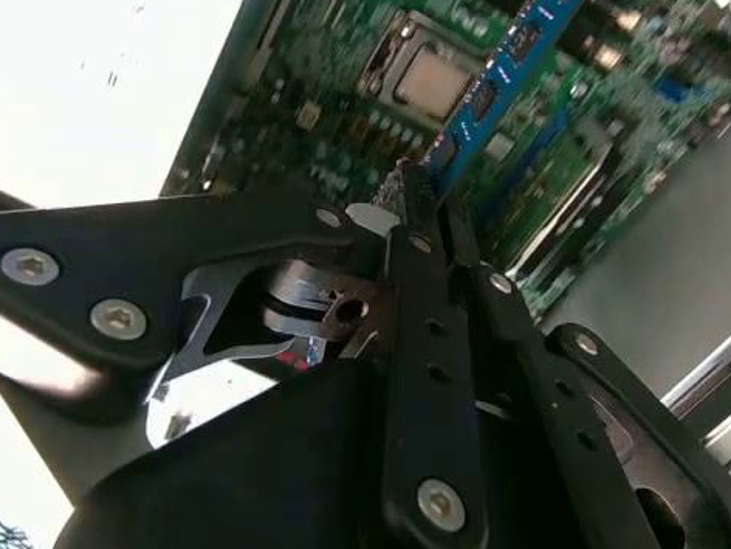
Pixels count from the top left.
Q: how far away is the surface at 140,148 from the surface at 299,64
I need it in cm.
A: That's roughly 14.8 cm.
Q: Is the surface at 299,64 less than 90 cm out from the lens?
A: yes
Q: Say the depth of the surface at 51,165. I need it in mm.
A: Somewhere near 232 mm.
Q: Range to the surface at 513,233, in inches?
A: Somewhere near 13.4 in.
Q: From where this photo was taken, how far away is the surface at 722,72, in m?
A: 0.328 m, roughly.
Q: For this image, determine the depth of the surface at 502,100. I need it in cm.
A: About 15.2 cm from the camera.
